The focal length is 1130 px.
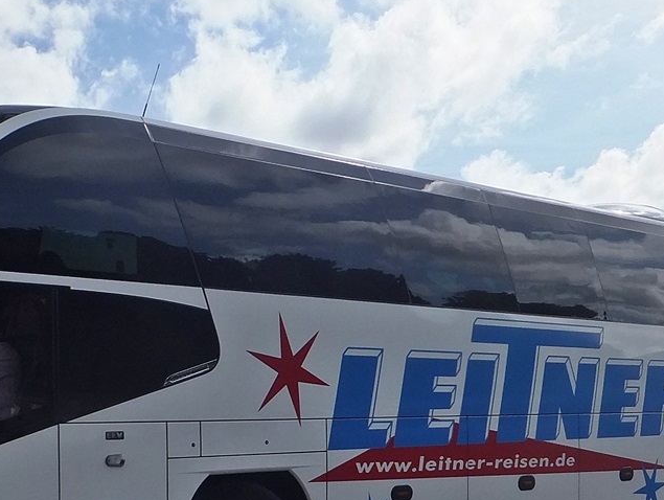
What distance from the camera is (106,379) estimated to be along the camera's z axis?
23.9 feet

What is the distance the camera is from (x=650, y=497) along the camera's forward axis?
1192 cm

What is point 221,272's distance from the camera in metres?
8.09

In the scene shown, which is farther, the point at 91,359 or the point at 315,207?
the point at 315,207

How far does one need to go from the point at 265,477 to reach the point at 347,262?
6.08ft

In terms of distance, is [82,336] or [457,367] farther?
[457,367]

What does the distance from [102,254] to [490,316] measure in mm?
4053

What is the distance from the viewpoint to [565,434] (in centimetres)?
1083

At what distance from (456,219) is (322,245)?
1805 mm

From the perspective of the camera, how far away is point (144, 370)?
7.50 meters

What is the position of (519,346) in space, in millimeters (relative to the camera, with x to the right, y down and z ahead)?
(1711, 888, 10427)

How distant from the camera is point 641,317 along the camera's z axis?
12104mm

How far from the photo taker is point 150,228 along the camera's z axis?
305 inches

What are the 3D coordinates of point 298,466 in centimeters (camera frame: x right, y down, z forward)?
(-25, 161, 836)

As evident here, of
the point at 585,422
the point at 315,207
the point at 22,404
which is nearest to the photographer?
the point at 22,404

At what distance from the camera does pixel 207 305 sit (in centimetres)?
792

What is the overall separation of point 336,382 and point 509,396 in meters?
2.21

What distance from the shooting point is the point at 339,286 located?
8912 millimetres

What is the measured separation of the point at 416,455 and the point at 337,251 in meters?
1.82

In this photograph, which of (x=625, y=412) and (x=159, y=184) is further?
(x=625, y=412)

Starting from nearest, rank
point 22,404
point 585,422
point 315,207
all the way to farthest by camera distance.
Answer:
point 22,404
point 315,207
point 585,422

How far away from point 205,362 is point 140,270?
2.63ft

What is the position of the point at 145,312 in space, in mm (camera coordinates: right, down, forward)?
(-1258, 421, 7554)
